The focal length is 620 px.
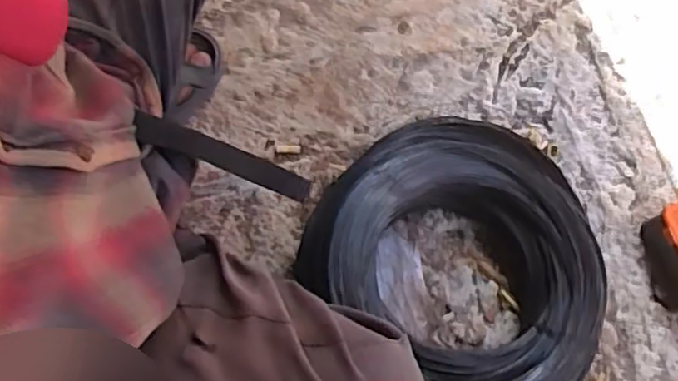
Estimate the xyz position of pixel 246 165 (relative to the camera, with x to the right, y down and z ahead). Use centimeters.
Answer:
(-8.1, -2.2, 54.5)

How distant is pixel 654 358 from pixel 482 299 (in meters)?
0.218

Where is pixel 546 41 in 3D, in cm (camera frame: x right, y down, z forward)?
(28.2, -20.4, 83.7)

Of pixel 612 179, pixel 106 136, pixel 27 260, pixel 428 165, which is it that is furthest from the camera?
pixel 612 179

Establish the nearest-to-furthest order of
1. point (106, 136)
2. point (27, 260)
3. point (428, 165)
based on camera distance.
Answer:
point (27, 260), point (106, 136), point (428, 165)

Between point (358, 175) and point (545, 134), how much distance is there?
27.1cm

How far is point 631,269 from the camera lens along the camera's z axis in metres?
0.776

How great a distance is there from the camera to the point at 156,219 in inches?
16.82

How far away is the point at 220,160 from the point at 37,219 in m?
0.218

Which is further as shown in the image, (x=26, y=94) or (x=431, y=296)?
(x=431, y=296)

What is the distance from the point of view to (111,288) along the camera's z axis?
358 mm

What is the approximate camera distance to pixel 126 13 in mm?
524

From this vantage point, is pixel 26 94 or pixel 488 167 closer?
pixel 26 94

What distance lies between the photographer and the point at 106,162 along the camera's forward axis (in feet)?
1.219

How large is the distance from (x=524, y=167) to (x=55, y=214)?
53.2 centimetres

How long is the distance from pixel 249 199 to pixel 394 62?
263 mm

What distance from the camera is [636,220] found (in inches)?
30.86

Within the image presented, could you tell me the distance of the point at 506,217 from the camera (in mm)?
733

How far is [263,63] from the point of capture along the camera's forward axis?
0.812 m

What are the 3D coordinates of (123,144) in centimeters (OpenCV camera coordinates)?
(-13.5, -2.9, 39.1)

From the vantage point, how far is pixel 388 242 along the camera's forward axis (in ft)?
2.466

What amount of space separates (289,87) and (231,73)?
0.077m

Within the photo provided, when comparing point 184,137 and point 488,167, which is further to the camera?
point 488,167
